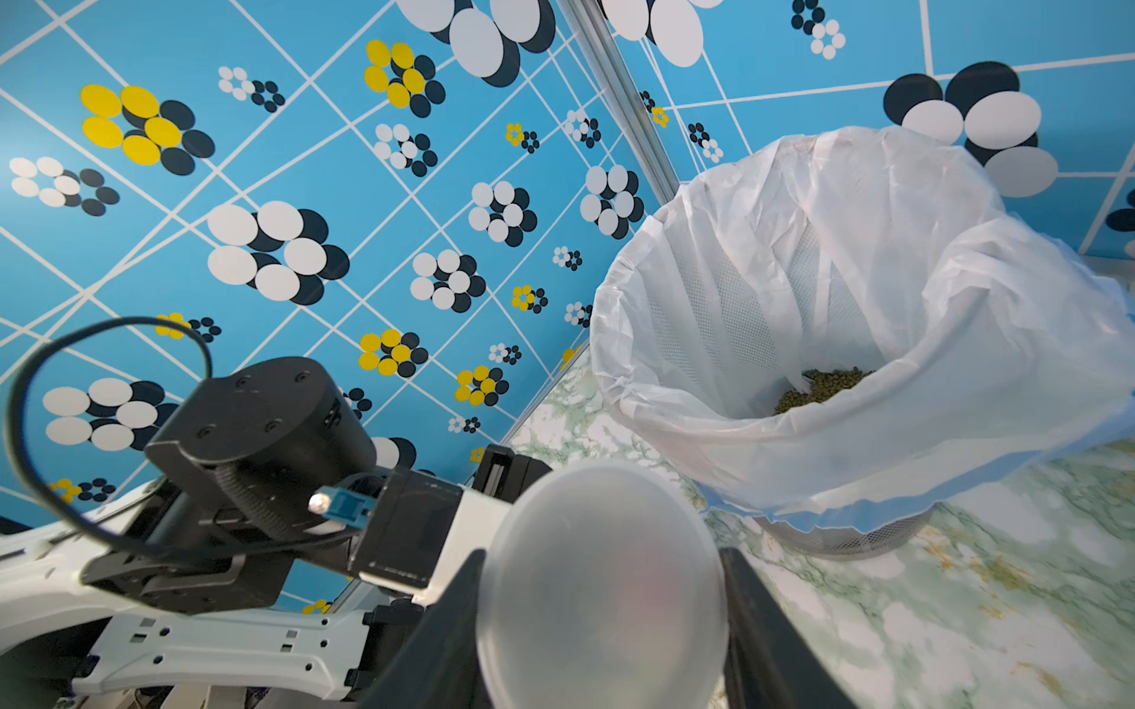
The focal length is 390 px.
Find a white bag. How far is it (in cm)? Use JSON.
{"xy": [841, 252], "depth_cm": 31.9}
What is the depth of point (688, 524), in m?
0.089
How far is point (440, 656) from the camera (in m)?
0.066
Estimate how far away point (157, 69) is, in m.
0.420
